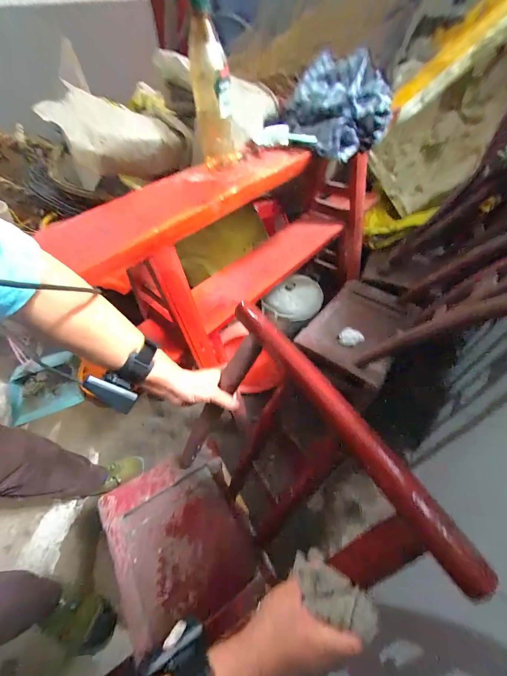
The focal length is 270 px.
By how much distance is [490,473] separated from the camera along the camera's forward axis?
0.596 metres

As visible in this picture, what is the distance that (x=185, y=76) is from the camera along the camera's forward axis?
0.556 meters

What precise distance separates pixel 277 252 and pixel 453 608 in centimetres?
86.9

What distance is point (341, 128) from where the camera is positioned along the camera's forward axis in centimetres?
53.7

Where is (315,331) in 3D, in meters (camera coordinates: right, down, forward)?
(0.197, -0.019, 0.871)

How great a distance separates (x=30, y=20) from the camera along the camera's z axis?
83.9cm

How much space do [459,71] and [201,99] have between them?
0.839 m

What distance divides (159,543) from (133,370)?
42.3 cm

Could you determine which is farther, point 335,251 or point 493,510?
point 335,251

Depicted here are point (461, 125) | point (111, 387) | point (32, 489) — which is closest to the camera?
point (111, 387)

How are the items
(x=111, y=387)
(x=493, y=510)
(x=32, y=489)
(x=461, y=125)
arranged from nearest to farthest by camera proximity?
1. (x=111, y=387)
2. (x=493, y=510)
3. (x=32, y=489)
4. (x=461, y=125)

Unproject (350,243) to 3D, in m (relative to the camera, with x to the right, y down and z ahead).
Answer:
(0.362, -0.352, 1.021)

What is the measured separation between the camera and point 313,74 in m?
0.561

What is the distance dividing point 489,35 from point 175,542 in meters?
1.457

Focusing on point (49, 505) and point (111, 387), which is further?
point (49, 505)

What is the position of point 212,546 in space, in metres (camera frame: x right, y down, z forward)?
(-0.083, 0.424, 0.557)

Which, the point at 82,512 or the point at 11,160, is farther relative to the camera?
the point at 11,160

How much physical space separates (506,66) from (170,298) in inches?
47.84

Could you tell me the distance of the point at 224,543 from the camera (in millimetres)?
560

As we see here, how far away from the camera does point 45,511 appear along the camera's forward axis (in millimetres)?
870

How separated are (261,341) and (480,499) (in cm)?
62.1

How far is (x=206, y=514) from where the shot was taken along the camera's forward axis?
0.592 m

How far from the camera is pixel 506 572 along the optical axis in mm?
511
